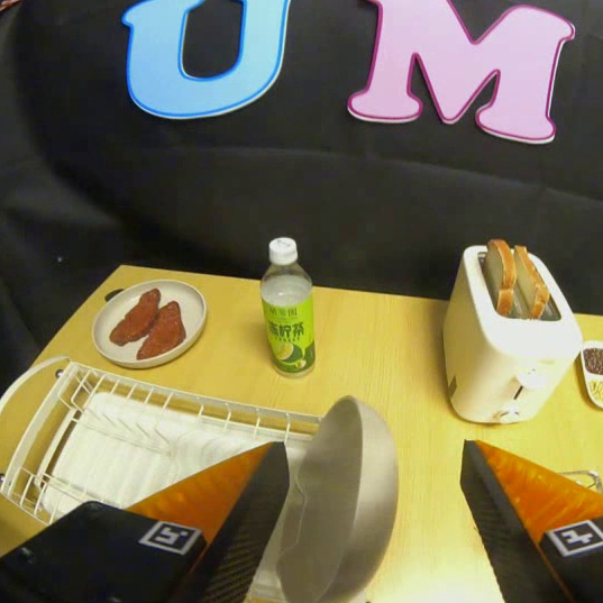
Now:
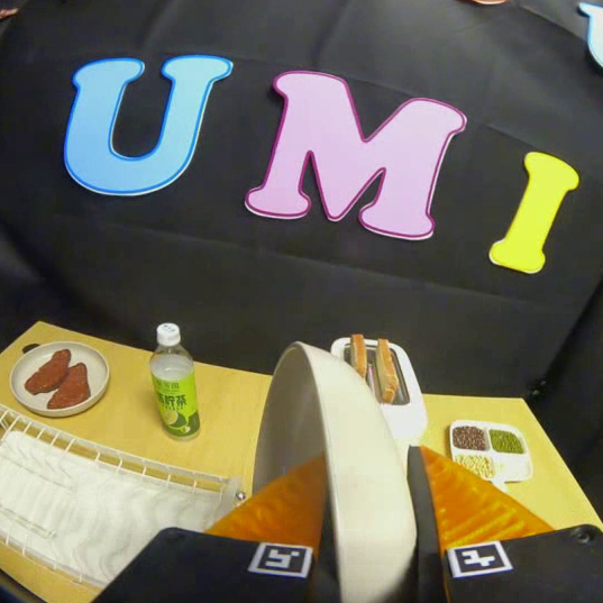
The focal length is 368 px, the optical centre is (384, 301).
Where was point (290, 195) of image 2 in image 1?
[398, 98]
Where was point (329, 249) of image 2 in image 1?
[445, 154]
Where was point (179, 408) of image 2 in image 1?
[294, 339]
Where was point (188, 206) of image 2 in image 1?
[280, 121]
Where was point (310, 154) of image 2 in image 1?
[416, 56]
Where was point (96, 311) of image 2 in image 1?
[185, 245]
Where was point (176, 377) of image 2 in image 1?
[292, 302]
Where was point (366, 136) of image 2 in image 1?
[475, 38]
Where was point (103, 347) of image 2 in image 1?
[198, 281]
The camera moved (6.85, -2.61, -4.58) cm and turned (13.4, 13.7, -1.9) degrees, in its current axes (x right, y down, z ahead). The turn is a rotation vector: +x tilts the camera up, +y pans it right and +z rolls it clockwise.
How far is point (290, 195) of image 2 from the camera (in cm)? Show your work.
Same point in image 1: (398, 98)
Lens distortion: too large to triangulate
Depth by eye ≈ 58.0 cm
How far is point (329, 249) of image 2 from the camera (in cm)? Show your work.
Same point in image 1: (445, 154)
Lens distortion: too large to triangulate
Depth by eye ≈ 64.3 cm
